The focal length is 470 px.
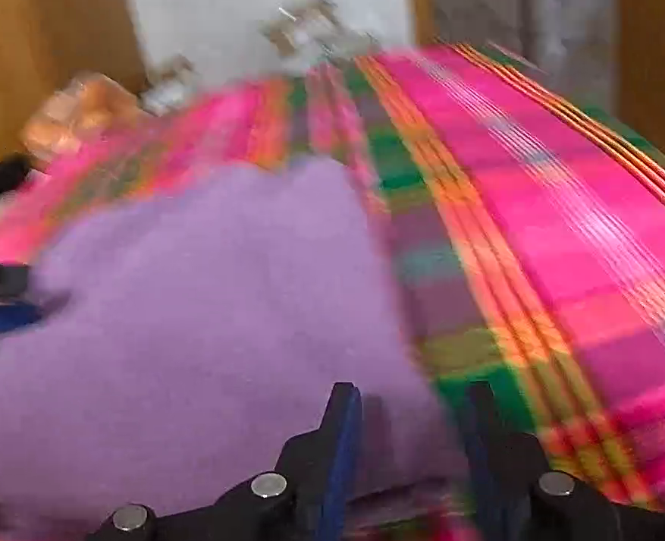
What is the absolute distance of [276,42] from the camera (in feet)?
4.32

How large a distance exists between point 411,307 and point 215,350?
0.10 metres

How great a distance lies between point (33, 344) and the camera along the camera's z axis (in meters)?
0.18

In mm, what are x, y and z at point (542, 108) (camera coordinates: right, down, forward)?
(196, -157, 393)

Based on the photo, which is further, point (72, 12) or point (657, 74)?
point (657, 74)

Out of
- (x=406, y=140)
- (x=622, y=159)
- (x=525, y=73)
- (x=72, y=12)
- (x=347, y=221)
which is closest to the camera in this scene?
(x=347, y=221)

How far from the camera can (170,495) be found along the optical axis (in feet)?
0.43

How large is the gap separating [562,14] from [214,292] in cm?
189.6

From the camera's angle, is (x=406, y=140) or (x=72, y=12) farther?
(x=72, y=12)

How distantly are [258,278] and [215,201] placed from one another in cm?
8.5

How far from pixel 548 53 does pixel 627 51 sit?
13.00 inches

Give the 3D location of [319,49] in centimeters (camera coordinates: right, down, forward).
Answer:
(-5.7, -65.2, 127.6)

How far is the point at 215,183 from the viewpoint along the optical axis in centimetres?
27.4

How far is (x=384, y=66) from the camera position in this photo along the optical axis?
0.62 m

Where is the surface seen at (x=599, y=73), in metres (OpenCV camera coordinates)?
(1.090, -0.847, 1.594)

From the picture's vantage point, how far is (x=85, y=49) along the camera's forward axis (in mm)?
1125

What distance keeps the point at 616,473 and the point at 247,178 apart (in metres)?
0.24

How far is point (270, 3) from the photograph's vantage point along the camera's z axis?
1.36m

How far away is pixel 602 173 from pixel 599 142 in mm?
57

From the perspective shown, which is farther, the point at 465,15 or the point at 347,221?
the point at 465,15

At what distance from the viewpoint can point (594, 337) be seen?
0.18 m

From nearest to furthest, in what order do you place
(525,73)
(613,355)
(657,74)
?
(613,355) → (525,73) → (657,74)

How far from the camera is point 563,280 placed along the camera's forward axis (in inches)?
8.35
